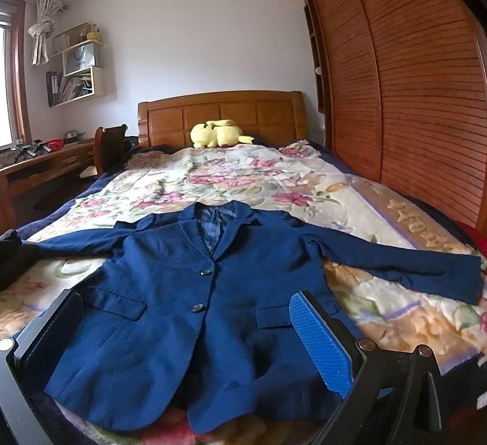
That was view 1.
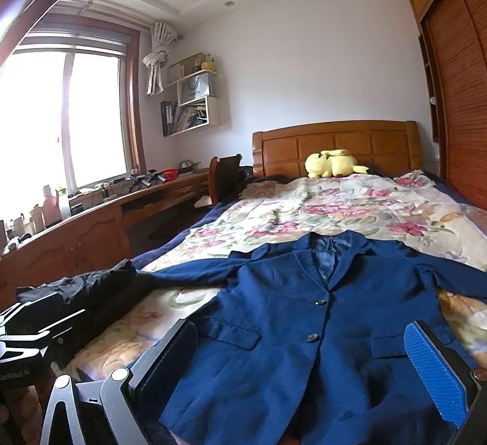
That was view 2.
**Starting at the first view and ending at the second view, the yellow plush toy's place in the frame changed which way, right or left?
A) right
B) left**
A

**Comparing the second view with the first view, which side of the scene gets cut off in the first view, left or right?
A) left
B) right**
A

